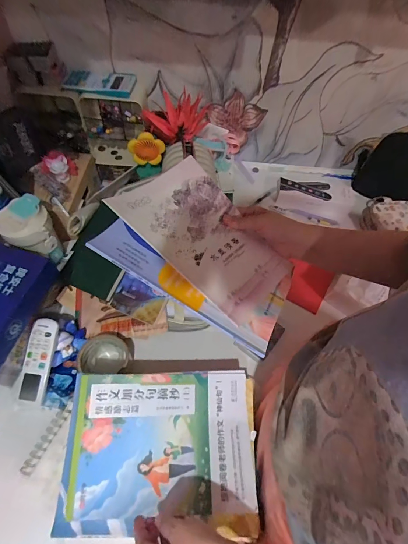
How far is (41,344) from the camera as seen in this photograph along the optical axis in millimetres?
493

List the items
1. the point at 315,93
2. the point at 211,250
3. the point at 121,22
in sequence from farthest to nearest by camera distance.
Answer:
the point at 315,93 → the point at 121,22 → the point at 211,250

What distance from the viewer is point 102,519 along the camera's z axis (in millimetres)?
396

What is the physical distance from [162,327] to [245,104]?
1.901 ft

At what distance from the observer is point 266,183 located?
0.83 meters

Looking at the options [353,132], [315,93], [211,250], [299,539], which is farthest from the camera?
[353,132]

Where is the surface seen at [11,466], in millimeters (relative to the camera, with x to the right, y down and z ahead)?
(-305, 309, 461)

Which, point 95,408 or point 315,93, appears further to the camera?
point 315,93

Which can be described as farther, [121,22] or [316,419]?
[121,22]

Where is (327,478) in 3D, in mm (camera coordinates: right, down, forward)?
(114, 191, 268)

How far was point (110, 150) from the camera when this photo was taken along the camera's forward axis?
75.9 cm

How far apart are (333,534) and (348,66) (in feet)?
2.63

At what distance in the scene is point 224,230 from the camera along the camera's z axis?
45.4 cm

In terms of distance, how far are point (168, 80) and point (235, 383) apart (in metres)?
0.68

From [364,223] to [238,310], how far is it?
1.786ft

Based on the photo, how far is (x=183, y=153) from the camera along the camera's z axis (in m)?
0.67

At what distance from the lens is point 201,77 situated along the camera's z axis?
0.67 metres

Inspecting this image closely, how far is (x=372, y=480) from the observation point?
8.31 inches

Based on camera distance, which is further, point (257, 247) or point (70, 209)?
point (70, 209)

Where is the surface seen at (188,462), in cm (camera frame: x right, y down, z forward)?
(-2.3, 28.3, 43.2)

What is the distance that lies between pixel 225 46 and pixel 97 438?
76.4 cm

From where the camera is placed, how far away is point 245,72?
2.158 ft

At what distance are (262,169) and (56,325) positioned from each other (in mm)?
688
